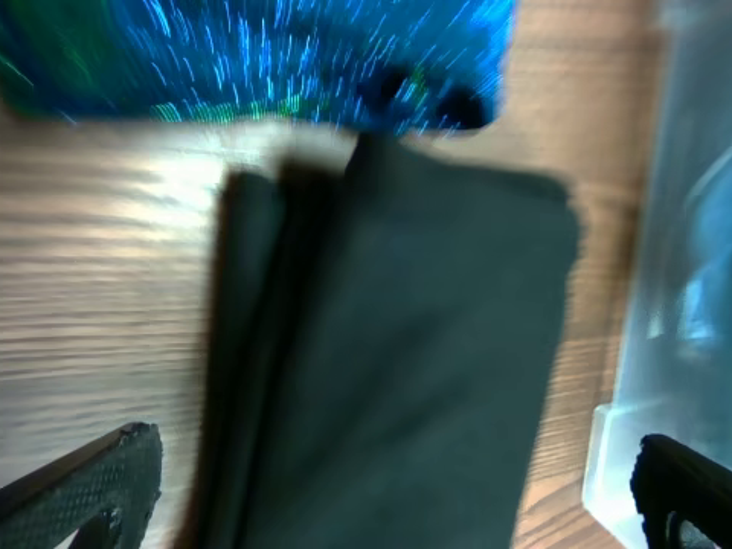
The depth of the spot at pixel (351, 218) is thirteen centimetres.
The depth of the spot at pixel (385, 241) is fourteen centimetres.
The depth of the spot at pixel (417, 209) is thirteen centimetres.
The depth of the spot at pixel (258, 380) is fifteen centimetres.
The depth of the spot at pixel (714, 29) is twenty-one centimetres.
